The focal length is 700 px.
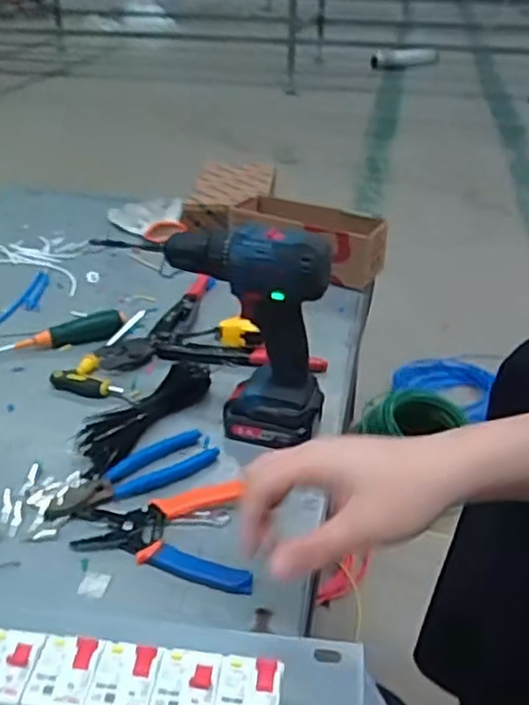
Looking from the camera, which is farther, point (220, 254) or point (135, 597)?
point (220, 254)

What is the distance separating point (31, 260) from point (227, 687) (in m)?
0.844

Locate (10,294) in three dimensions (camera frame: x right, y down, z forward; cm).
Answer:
(-39.6, -9.0, 108.4)

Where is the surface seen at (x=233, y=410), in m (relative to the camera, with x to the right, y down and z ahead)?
(-0.031, 0.057, 0.702)

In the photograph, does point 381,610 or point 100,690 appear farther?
point 381,610

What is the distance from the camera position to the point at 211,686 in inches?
15.75

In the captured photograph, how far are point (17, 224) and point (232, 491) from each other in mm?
798

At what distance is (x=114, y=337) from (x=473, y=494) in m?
0.535

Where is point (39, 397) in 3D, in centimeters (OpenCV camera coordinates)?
(-25.0, 4.9, 78.0)

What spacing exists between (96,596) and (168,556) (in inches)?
2.45

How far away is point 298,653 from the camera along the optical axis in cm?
49.3

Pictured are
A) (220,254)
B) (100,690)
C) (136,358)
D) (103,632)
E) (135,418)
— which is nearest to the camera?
(100,690)

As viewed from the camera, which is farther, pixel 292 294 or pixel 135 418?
pixel 135 418

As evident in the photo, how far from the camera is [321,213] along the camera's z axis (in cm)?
103.6

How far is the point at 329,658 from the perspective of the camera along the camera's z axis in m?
0.491

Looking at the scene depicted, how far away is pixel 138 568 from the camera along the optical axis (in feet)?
1.877

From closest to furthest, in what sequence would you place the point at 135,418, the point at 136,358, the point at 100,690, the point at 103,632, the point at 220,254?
the point at 100,690
the point at 103,632
the point at 220,254
the point at 135,418
the point at 136,358

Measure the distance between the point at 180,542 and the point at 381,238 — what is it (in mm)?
547

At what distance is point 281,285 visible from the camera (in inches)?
24.55

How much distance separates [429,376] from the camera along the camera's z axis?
1.555 metres

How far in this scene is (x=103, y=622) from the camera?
0.529 m

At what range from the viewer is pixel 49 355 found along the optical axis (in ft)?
2.768

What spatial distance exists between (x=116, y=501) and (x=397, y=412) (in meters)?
0.780
